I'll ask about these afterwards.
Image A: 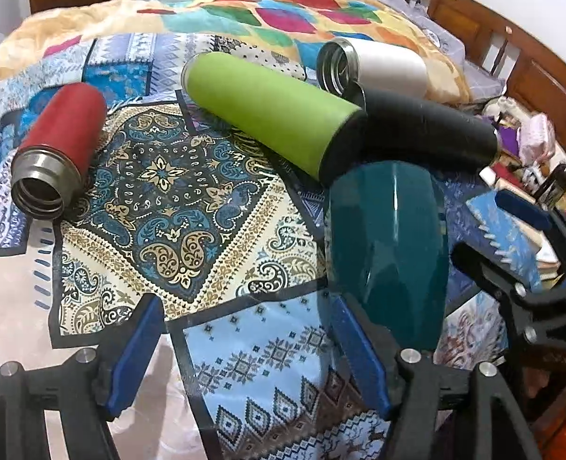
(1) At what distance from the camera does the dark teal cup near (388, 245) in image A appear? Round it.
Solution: ~12 cm
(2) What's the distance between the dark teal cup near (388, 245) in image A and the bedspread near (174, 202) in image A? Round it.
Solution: ~14 cm
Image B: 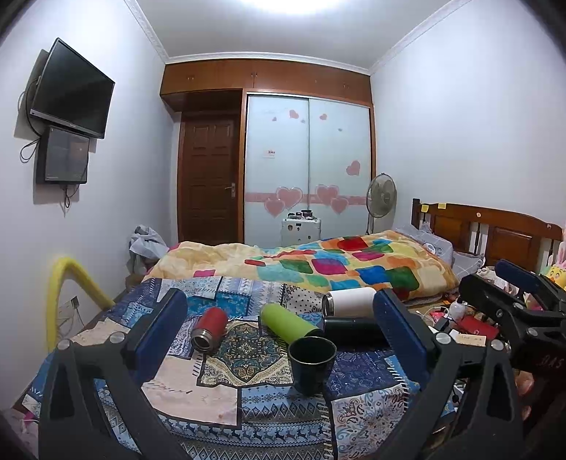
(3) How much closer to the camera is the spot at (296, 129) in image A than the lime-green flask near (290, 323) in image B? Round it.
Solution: 25 cm
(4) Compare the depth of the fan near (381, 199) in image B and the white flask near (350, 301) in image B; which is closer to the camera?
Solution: the white flask
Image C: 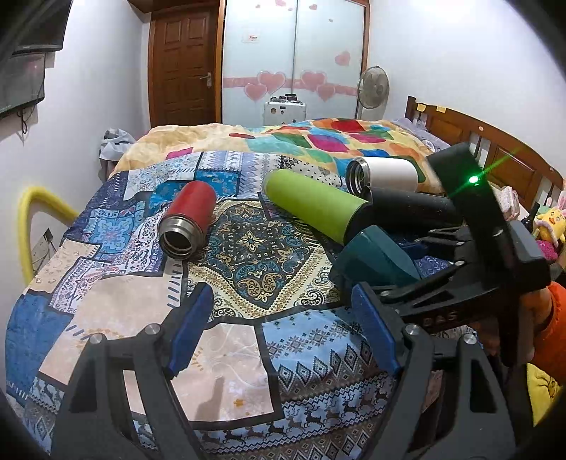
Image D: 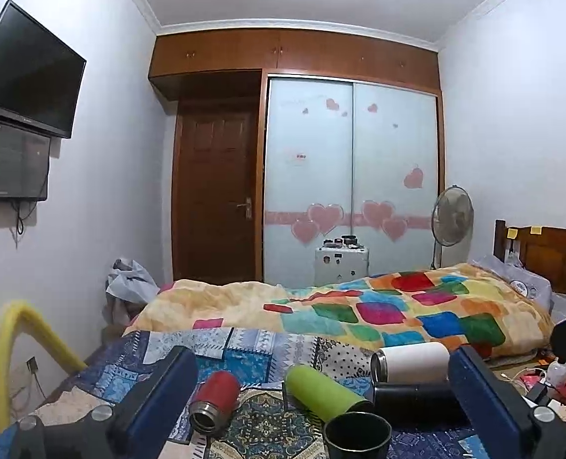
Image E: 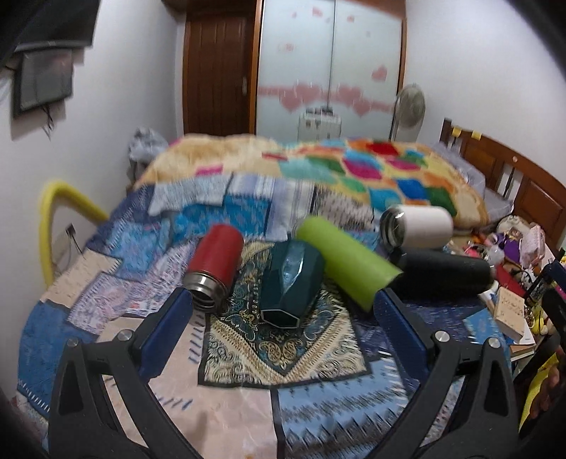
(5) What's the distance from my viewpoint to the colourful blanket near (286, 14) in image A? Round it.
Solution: ~67 cm
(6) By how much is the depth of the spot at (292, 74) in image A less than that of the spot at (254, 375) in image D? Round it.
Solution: 13 cm
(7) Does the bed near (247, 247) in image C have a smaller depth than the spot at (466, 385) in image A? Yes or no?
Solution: no
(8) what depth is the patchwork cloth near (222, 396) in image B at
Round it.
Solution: ~28 cm
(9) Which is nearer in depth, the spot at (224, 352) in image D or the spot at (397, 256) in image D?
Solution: the spot at (224, 352) in image D
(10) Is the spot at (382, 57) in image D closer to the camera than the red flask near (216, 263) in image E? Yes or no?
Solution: no
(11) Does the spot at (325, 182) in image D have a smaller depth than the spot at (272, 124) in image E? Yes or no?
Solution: no
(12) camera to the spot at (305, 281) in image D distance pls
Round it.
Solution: ~242 cm
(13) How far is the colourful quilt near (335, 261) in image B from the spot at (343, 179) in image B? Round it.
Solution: ~158 cm
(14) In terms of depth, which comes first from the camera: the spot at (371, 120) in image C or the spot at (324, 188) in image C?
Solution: the spot at (324, 188) in image C
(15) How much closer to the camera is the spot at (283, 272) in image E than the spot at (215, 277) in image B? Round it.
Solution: 57 cm
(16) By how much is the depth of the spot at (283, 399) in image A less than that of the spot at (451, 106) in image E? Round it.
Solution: 102 cm
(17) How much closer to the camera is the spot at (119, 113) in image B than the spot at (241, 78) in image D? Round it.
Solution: 119 cm
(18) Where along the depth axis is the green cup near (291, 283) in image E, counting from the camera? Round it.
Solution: ~22 cm
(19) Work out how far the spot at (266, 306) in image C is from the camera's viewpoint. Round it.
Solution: ~20 cm
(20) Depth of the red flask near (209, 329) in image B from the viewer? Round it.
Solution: ~41 cm
